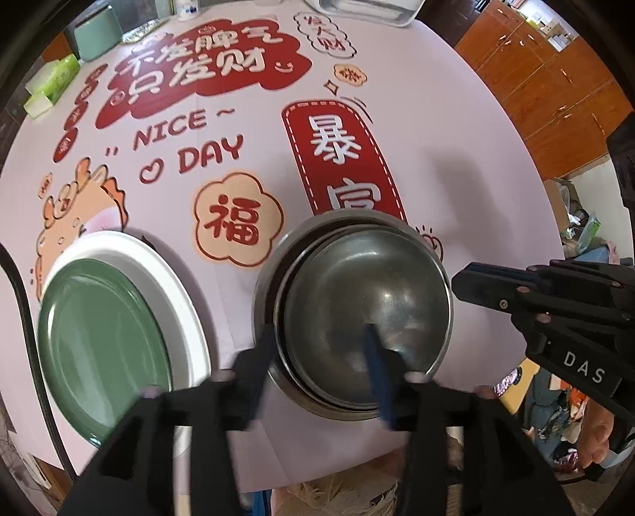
- Please give distance of pixel (245, 260) from pixel (324, 343).
(1) 11 centimetres
(2) 23 centimetres
(3) 5 centimetres
(4) 51 centimetres
- (1)
- Please give distance of pixel (381, 205) from pixel (175, 329).
(1) 35 centimetres
(2) 22 centimetres
- (2)
- Please give distance of pixel (228, 390) from pixel (365, 168).
(1) 24 centimetres
(2) 49 centimetres
(3) 12 centimetres
- (1)
- between pixel (324, 343) and pixel (164, 261) which is further from camera
(1) pixel (164, 261)
(2) pixel (324, 343)
- (1)
- I wonder if pixel (228, 390) is further away from the camera than pixel (381, 205).
(1) No
(2) Yes
- (1)
- I want the one farther from the camera, pixel (175, 329) or pixel (365, 168).
(1) pixel (175, 329)
(2) pixel (365, 168)
- (2)
- How far off is pixel (245, 260) from whoever took this picture?
(1) 9 centimetres
(2) 2 centimetres
(3) 20 centimetres
(4) 4 centimetres
- (3)
